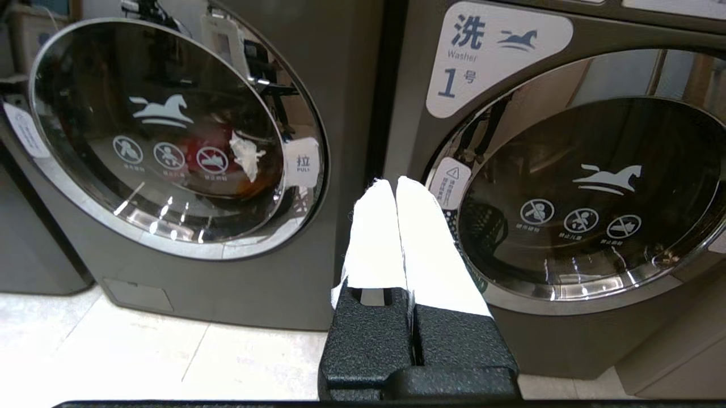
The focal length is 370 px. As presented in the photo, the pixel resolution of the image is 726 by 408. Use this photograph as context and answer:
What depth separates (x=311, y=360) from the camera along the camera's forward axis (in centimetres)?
96.6

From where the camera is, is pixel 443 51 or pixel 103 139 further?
pixel 103 139

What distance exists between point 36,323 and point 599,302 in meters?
1.384

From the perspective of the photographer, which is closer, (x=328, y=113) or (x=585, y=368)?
(x=328, y=113)

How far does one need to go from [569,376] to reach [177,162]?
1.082 m

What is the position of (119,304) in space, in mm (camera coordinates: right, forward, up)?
(-669, 1001, -272)

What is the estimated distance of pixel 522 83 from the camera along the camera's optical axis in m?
0.474

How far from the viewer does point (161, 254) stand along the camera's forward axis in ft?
2.708

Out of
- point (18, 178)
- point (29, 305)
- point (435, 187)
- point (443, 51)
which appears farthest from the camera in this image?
point (29, 305)

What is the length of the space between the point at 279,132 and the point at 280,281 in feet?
1.322

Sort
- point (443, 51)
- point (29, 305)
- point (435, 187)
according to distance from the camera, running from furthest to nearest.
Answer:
point (29, 305) → point (435, 187) → point (443, 51)

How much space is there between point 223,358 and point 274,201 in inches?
20.13

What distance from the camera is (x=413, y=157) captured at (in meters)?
0.585

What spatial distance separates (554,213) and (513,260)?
0.442 ft

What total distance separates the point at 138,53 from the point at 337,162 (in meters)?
0.334

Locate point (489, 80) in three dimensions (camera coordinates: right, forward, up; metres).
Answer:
(0.162, 0.478, 0.161)

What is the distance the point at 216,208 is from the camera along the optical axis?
0.735 meters

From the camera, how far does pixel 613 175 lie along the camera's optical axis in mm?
560

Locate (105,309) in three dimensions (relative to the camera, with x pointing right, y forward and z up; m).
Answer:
(-0.730, 1.030, -0.295)

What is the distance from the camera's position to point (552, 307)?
75.2cm

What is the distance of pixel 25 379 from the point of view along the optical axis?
2.903 ft

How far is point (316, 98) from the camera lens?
0.555 m

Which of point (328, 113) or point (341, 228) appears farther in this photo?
point (341, 228)
